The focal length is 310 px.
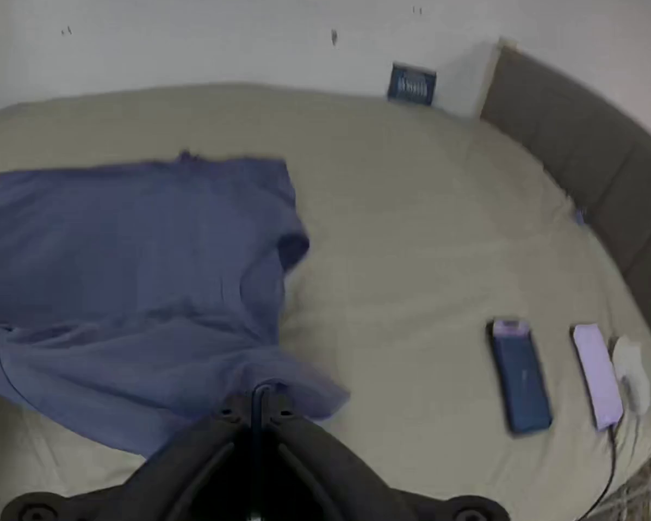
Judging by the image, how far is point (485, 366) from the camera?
33.1cm

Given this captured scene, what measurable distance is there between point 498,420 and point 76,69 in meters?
1.501

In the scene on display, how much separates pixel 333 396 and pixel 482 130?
941 mm

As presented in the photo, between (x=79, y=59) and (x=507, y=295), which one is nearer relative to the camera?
(x=507, y=295)

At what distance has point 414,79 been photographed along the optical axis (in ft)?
3.272

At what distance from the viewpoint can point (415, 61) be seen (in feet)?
3.109

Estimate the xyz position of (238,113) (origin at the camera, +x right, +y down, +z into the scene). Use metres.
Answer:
(-0.204, -0.369, 0.692)

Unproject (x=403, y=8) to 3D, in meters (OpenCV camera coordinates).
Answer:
(0.309, -0.830, 0.806)

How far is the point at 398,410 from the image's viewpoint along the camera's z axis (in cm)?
28.2

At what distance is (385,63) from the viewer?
949 mm

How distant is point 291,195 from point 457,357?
1.027 ft

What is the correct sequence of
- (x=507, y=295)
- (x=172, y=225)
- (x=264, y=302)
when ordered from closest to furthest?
(x=264, y=302)
(x=172, y=225)
(x=507, y=295)

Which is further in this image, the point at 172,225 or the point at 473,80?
the point at 473,80

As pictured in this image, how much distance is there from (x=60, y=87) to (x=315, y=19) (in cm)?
101.5

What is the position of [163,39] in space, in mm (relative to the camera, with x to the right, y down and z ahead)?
(-508, -764, 770)

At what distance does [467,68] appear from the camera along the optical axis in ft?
3.162

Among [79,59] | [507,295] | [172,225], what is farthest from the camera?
[79,59]

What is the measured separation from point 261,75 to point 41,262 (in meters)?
0.928

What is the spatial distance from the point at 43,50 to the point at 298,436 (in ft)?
4.774

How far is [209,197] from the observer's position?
0.406 meters

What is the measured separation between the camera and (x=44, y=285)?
0.272 metres

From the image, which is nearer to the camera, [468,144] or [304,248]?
[304,248]

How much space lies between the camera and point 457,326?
36.1cm
